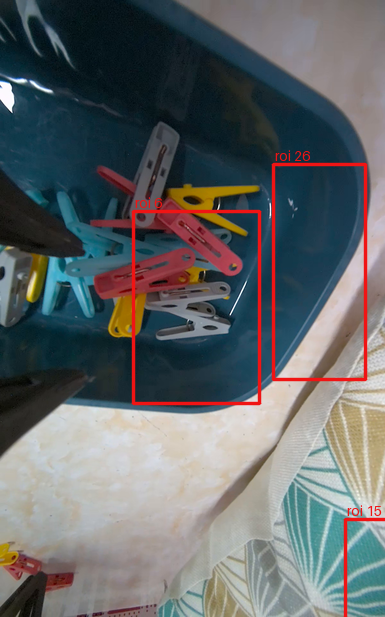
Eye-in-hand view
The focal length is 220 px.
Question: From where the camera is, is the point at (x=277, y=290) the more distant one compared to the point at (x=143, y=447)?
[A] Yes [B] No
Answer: [B] No

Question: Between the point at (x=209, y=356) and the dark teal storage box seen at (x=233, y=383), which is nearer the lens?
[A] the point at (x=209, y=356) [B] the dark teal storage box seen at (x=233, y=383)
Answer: [B] the dark teal storage box seen at (x=233, y=383)

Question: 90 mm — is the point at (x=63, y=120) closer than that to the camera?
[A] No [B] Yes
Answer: [A] No

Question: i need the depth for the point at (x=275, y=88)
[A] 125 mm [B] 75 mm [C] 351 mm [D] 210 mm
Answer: [B] 75 mm

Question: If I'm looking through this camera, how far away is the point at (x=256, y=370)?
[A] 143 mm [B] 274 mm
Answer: [A] 143 mm

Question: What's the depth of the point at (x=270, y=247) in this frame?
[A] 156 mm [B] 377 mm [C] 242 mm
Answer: [A] 156 mm

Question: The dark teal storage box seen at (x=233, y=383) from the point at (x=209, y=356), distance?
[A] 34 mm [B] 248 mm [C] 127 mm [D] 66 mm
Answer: [A] 34 mm

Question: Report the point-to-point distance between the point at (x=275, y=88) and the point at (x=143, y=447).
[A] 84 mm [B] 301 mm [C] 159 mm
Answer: [B] 301 mm

